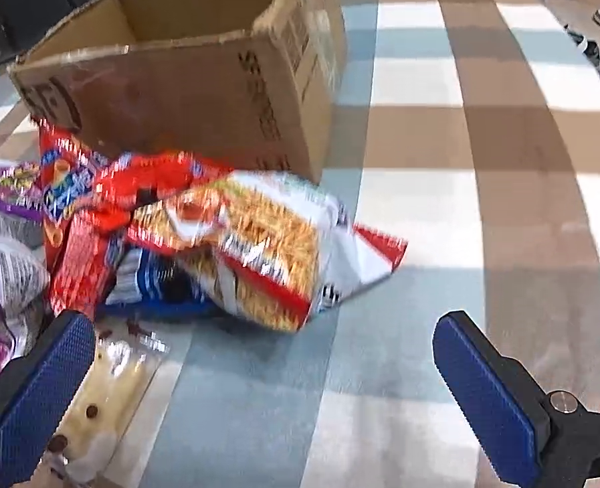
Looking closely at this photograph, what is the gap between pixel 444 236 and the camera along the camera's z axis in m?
0.198

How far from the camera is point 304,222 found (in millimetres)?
146

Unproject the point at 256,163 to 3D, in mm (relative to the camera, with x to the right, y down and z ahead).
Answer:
(-24, -44, 223)

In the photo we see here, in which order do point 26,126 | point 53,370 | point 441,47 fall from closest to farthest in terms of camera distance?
point 53,370 → point 441,47 → point 26,126

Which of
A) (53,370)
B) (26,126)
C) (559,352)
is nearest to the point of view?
(53,370)

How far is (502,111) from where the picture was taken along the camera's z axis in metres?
0.245

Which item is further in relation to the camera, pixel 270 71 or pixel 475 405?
pixel 270 71

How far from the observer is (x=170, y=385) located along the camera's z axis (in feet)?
0.574

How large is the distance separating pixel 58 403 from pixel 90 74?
179mm

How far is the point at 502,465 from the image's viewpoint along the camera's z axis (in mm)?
70

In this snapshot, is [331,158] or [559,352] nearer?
[559,352]

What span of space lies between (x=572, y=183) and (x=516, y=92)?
0.092 meters

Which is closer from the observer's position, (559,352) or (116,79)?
(559,352)

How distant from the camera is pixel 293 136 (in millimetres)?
200

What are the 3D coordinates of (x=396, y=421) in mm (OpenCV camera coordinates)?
(39, 71, 150)

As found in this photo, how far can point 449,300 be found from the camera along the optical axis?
17.7 centimetres

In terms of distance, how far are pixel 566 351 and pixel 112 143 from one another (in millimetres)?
275

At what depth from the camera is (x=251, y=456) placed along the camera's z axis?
151 mm

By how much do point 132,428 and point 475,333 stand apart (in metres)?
0.150

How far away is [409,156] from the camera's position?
235mm

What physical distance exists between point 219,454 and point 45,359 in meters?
0.099

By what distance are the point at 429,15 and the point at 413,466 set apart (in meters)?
0.383

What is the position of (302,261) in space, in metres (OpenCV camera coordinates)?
(0.001, 0.006, 0.134)
